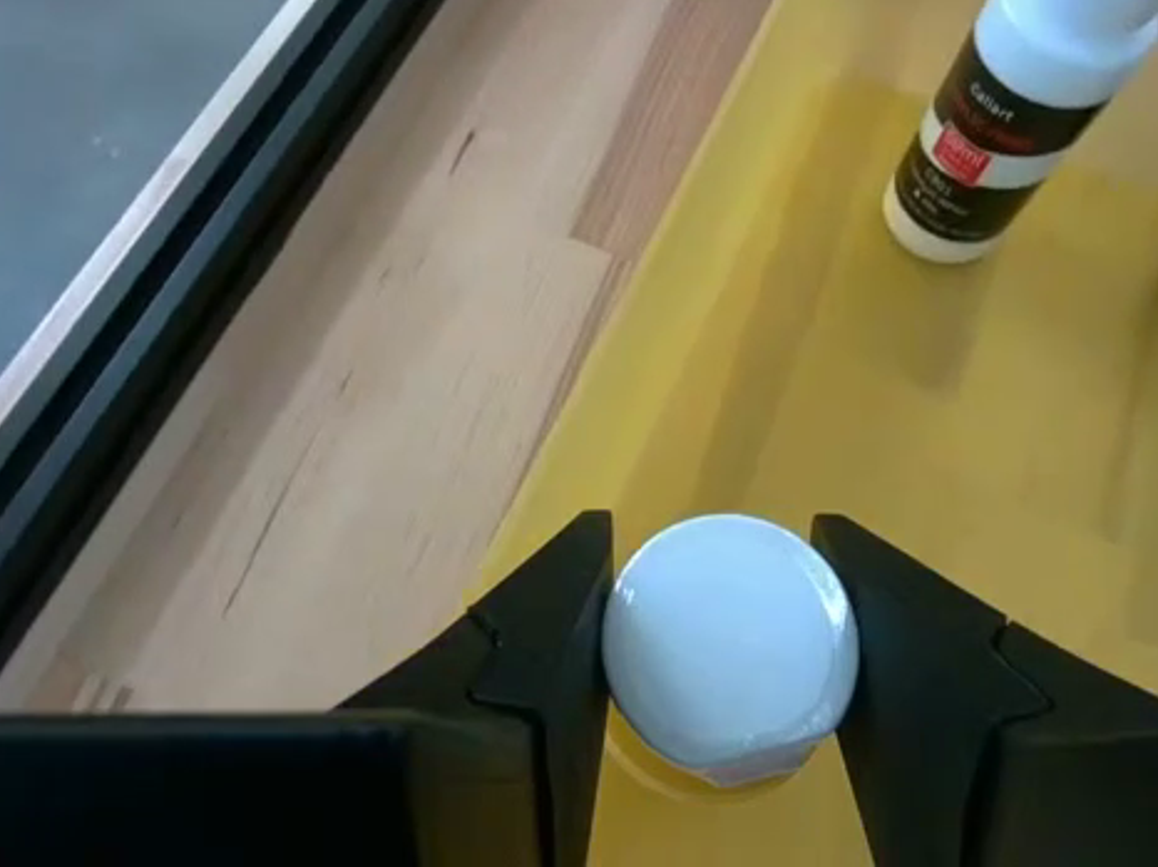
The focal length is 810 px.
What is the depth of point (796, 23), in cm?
25.4
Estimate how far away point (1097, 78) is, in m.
0.159
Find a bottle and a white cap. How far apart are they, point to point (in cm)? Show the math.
Bottle: pixel (1064, 36), depth: about 15.3 cm
White cap: pixel (726, 622), depth: about 8.3 cm
Offset in the image plane: about 11.9 cm
Depth offset = 15.3 - 8.3 = 7.0 cm
Distance = sqrt(offset in the image plane^2 + depth offset^2) = sqrt(11.9^2 + 7.0^2) = 13.8 cm
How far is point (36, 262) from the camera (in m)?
1.111
